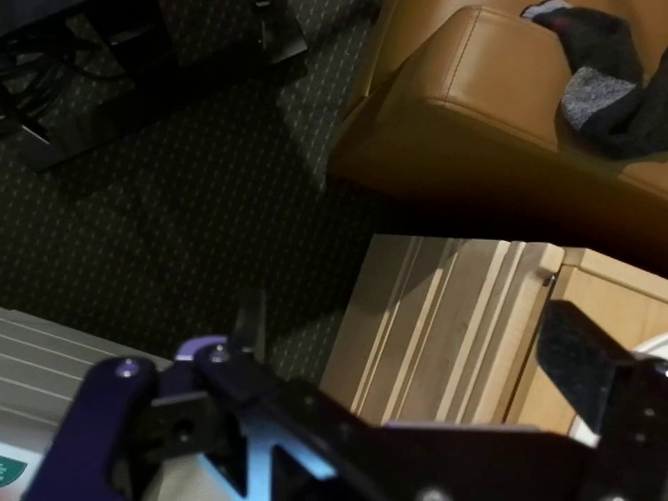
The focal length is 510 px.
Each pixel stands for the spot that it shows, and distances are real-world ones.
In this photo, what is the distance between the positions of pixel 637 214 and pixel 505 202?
19.0 cm

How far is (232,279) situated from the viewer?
1.167 metres

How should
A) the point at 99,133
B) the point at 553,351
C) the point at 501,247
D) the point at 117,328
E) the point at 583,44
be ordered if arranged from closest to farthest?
1. the point at 553,351
2. the point at 583,44
3. the point at 501,247
4. the point at 99,133
5. the point at 117,328

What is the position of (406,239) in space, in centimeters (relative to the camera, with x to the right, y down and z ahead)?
(12.7, -1.9, 90.3)

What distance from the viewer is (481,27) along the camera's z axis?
45.5 centimetres

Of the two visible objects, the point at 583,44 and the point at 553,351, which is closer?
the point at 553,351

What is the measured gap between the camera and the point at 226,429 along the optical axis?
4.55 inches

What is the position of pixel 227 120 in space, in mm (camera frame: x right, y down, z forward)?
(-238, -292, 1137)

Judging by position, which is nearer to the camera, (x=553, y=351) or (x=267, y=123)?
(x=553, y=351)

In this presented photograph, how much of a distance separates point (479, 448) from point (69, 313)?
3.952 feet

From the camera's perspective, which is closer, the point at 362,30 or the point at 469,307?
the point at 469,307

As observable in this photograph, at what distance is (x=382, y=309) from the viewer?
90.0 centimetres

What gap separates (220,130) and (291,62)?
8.67 inches

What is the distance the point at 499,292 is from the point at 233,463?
464 mm

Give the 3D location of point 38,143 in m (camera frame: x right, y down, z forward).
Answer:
(-0.599, -0.217, 1.016)

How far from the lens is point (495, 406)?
48.4 centimetres

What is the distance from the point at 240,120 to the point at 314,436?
1.125m

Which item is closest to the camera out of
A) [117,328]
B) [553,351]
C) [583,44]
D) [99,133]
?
[553,351]

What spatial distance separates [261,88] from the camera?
3.745 ft

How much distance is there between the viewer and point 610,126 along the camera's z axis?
1.403 ft

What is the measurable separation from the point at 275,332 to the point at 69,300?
0.467m

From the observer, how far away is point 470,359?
54.3cm

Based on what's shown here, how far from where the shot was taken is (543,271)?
0.480 metres
